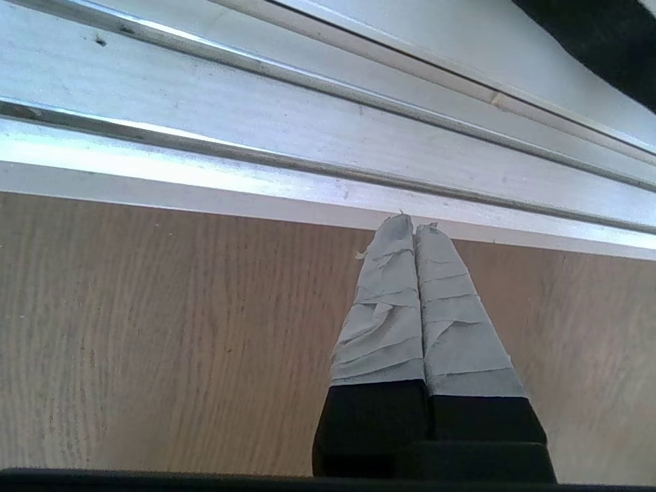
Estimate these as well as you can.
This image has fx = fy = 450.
Ranking pixel column 262, row 346 and pixel column 308, row 73 by depth, the farther comes out as pixel column 262, row 346.
Ranking pixel column 259, row 148 and pixel column 260, row 270 by depth, the farther comes out as pixel column 260, row 270.
Ranking pixel column 643, row 54 and pixel column 627, row 460 by depth, the farther comes out as pixel column 627, row 460.
The depth of pixel column 289, row 301 is 353 millimeters.
From pixel column 262, row 346 to pixel column 259, row 148 it is 172 millimeters.
